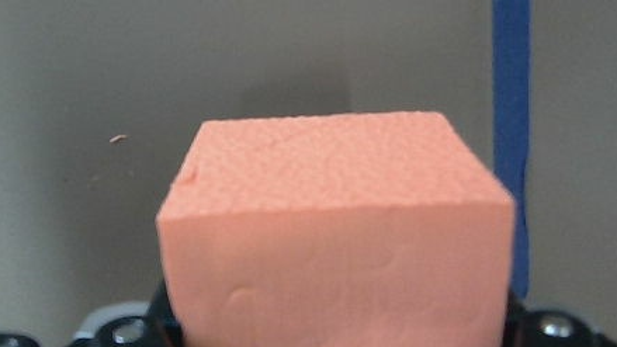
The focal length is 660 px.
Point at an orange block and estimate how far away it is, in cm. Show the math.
Location: (338, 245)
Edges: (166, 280), (508, 280)
Size in pixels = 508 − 166 = 342 px
Physical size ≈ 6.1 cm
Depth = focal length × physical size / size in pixels = 660 × 6.1 / 342 = 11.8 cm
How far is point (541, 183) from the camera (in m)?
0.19
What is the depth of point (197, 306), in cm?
11.8
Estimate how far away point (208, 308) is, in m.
0.12
